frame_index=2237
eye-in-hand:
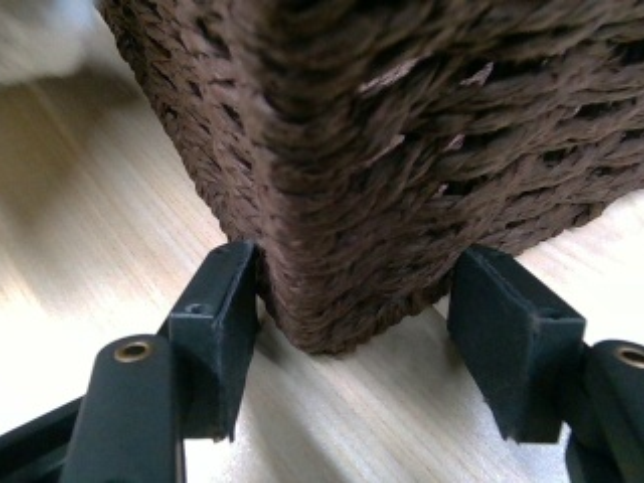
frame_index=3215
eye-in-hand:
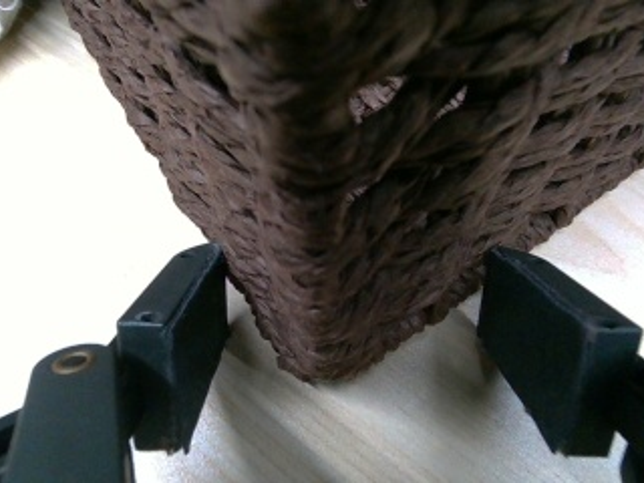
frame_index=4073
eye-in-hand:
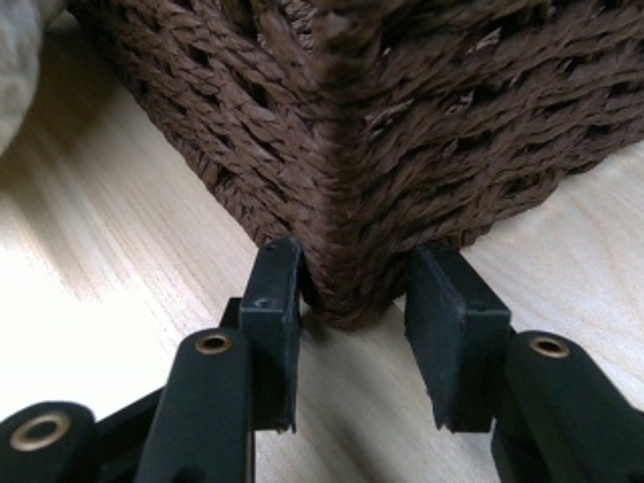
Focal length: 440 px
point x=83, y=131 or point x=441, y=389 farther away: Point x=83, y=131
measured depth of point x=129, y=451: 6.2 cm
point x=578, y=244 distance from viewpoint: 12.4 cm
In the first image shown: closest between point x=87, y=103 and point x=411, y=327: Point x=411, y=327
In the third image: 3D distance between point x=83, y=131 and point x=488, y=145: 13.1 cm
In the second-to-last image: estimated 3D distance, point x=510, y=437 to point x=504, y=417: 0.4 cm
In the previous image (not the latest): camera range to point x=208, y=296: 7.8 cm
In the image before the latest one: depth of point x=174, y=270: 7.8 cm
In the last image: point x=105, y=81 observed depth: 16.1 cm
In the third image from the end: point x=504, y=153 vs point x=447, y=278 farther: Point x=447, y=278
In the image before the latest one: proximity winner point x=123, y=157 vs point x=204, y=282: Point x=204, y=282
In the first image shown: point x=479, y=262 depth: 8.0 cm
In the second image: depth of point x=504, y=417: 9.7 cm
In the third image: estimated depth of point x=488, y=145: 8.1 cm
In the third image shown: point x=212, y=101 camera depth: 8.7 cm
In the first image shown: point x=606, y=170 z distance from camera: 9.2 cm
